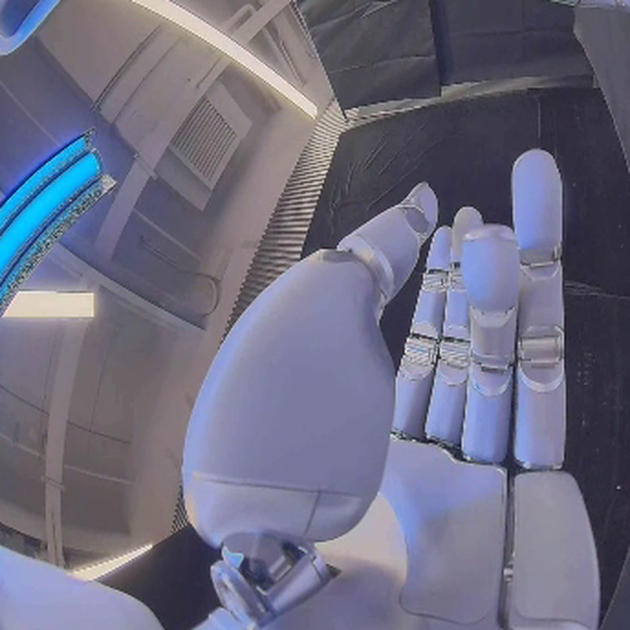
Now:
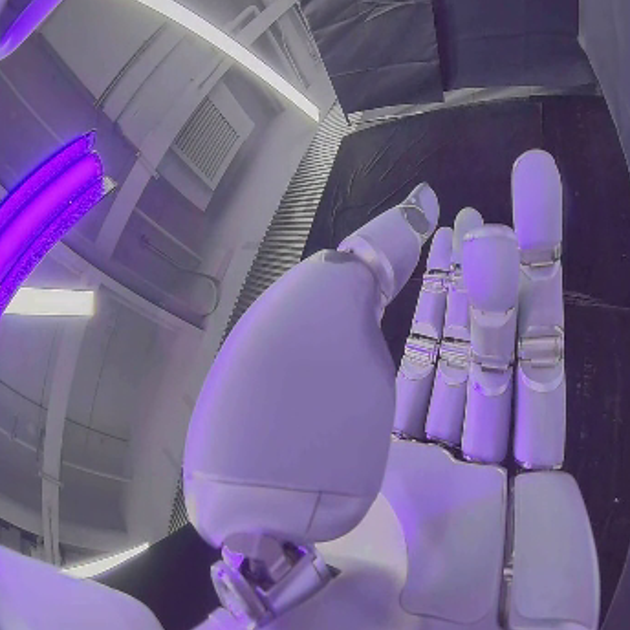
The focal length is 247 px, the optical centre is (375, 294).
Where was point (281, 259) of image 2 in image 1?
[280, 257]
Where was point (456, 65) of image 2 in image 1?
[453, 60]
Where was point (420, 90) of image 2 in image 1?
[417, 85]
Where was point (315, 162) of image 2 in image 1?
[314, 159]
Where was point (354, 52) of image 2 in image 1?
[351, 48]
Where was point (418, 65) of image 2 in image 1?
[415, 59]
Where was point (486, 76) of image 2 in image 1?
[483, 70]
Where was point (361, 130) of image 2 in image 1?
[359, 127]
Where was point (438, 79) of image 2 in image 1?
[435, 74]
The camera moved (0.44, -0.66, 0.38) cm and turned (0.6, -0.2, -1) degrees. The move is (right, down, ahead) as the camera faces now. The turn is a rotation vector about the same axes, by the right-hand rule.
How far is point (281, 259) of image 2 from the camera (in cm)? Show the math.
Match in image 1: (280, 257)
Lens distortion: small
With the camera's turn undone = (280, 257) rotated by (-0.6, 0.2, 1) degrees = (282, 258)
Shift in x = 282 - 281 = 1 px, too small to triangulate
Depth: about 118.3 cm
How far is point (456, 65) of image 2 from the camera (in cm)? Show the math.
Match in image 1: (453, 60)
Lens distortion: too large to triangulate
Depth: about 106.0 cm
